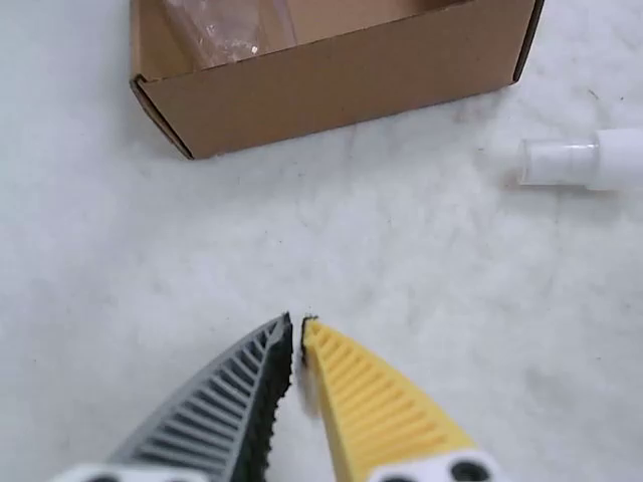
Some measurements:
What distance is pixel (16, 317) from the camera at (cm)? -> 19.9
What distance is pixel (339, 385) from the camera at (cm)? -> 10.5
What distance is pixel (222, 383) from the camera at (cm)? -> 10.0
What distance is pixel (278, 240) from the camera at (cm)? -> 19.5
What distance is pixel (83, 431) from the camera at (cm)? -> 17.4
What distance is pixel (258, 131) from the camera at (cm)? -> 20.7
